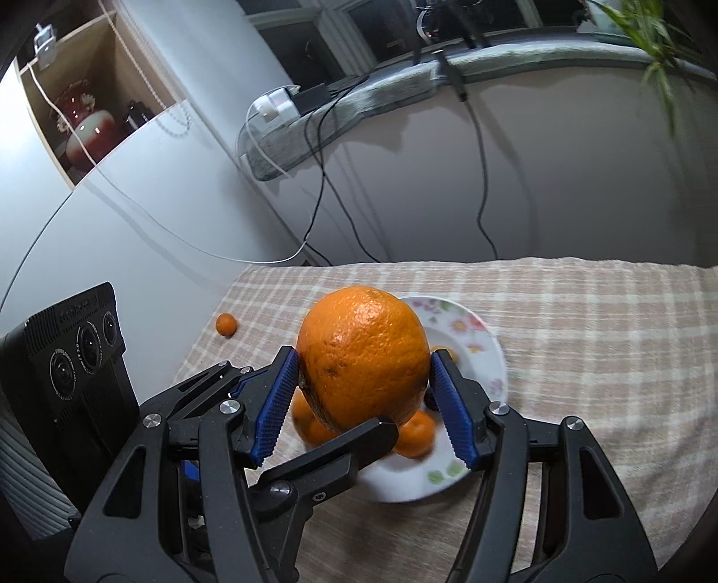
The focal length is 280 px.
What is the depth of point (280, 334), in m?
0.365
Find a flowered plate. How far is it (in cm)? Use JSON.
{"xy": [395, 478], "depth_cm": 16.2}
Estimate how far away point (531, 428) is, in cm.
6.8
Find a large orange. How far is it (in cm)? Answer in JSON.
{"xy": [362, 347], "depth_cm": 10.0}
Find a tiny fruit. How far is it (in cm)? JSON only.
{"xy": [225, 324], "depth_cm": 41.6}
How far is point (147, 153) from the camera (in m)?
0.374
